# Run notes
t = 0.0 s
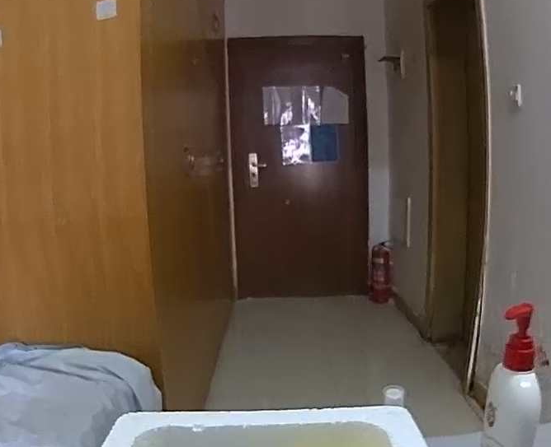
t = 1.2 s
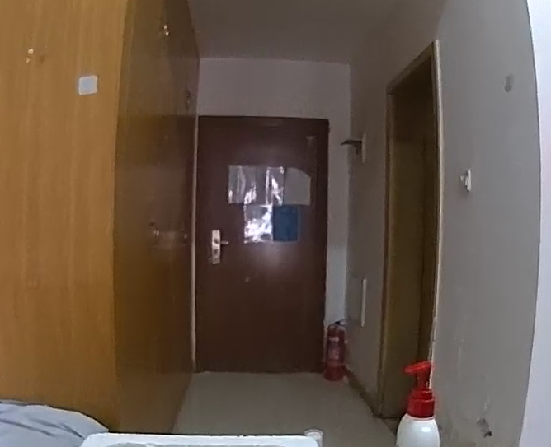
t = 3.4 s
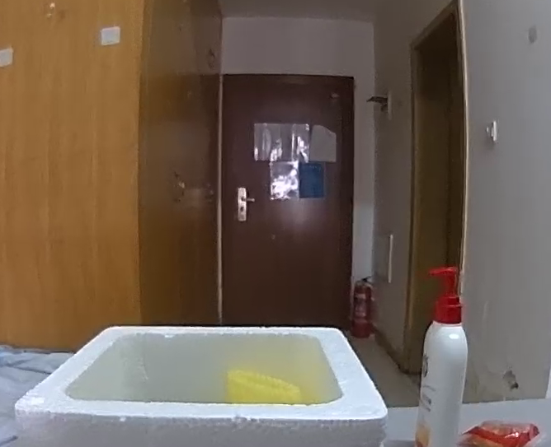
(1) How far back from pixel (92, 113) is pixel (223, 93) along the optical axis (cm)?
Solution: roughly 252 centimeters
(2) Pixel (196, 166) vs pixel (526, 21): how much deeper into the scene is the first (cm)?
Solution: roughly 116 centimeters
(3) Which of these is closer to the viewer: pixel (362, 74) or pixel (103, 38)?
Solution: pixel (103, 38)
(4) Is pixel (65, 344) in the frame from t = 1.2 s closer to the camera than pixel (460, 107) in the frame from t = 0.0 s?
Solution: yes
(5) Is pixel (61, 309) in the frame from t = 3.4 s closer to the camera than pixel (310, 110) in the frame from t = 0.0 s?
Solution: yes
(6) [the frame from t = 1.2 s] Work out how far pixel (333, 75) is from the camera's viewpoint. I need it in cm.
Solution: roughly 408 centimeters
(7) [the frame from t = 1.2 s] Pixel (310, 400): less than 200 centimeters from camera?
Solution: no
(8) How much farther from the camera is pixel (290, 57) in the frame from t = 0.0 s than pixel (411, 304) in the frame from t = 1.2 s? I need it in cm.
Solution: 87 centimeters
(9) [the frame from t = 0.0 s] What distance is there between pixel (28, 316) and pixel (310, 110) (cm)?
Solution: roughly 285 centimeters
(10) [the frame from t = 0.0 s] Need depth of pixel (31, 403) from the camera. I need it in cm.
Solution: roughly 110 centimeters
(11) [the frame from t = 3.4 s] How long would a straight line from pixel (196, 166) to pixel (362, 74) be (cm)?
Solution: roughly 190 centimeters
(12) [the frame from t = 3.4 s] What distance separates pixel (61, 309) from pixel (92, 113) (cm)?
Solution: roughly 61 centimeters
